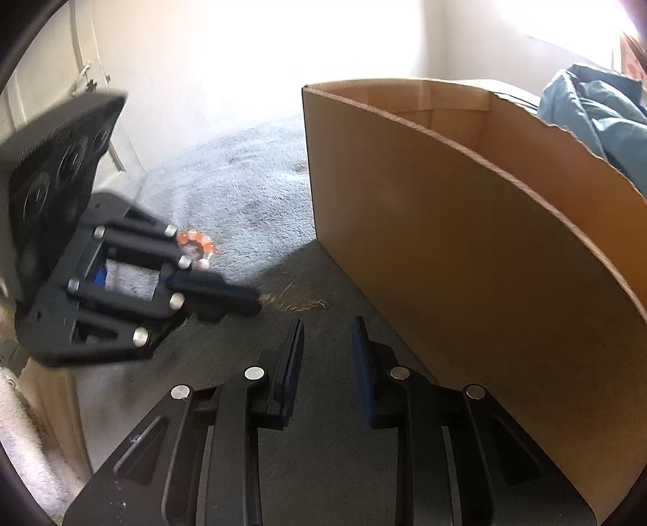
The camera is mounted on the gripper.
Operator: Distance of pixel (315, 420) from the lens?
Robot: 110 mm
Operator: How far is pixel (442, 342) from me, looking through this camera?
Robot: 96 mm
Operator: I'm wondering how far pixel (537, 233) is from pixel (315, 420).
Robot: 122 mm
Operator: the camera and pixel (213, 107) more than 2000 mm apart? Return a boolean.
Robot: false
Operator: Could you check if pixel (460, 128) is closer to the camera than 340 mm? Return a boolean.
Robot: true
